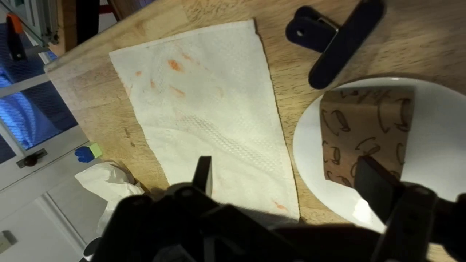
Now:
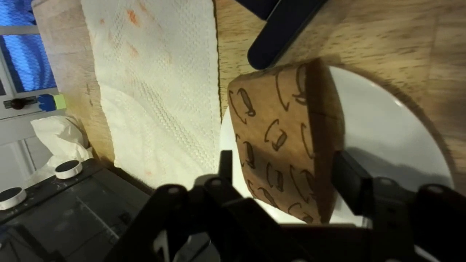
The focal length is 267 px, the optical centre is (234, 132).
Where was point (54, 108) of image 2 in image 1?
[92, 158]
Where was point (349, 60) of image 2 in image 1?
[398, 67]
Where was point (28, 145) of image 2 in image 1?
[52, 196]
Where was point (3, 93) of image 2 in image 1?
[14, 154]
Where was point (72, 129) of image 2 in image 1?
[116, 172]
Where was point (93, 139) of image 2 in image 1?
[139, 175]
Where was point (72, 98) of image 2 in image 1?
[108, 144]
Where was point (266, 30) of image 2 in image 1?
[325, 59]
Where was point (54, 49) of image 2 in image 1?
[81, 105]
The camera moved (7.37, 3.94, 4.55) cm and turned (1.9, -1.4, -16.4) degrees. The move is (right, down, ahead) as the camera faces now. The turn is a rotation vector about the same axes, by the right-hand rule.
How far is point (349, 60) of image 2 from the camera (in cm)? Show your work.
Same point in image 1: (398, 67)
Lens distortion: small
Without the rotation = (398, 67) rotated by (-1.9, 1.4, 16.4) degrees = (417, 125)
Parallax in x = 417 - 349 = 68 px
Pixels from centre = 417 - 234 = 183 px
Depth = (focal length · move right - pixels from centre · move ahead) / parallax = (267 · 7.37 - 183 · 4.55) / 68 = (1967.79 - 832.65) / 68 = 1135.14 / 68 = 16.7 cm
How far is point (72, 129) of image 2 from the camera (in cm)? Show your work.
Same point in image 1: (116, 172)
Lens distortion: small
Without the rotation = (116, 172) rotated by (-1.9, 1.4, 16.4) degrees = (116, 147)
Parallax in x = 116 - 72 = 44 px
Pixels from centre = 116 - 234 = -118 px
Depth = (focal length · move right - pixels from centre · move ahead) / parallax = (267 · 7.37 - (-118) · 4.55) / 44 = (1967.79 - (-536.9)) / 44 = 2504.69 / 44 = 56.9 cm
